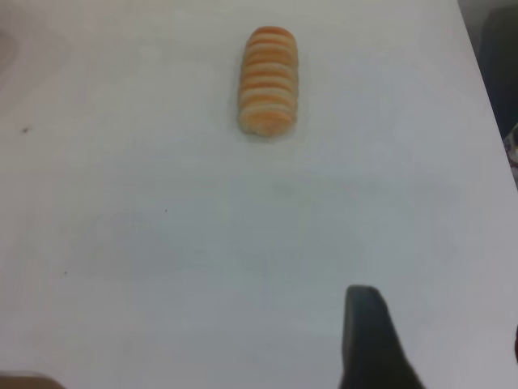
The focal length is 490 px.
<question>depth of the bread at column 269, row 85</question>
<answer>51.7cm</answer>
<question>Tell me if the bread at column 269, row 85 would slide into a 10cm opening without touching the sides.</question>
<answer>Yes</answer>
